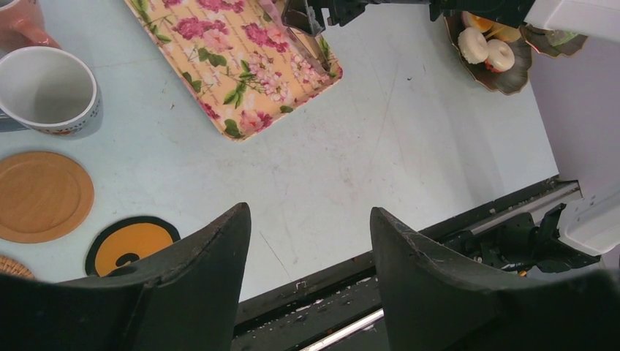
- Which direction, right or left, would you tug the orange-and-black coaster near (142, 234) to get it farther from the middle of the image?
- Left
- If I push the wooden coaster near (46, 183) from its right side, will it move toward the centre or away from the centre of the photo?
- Away from the centre
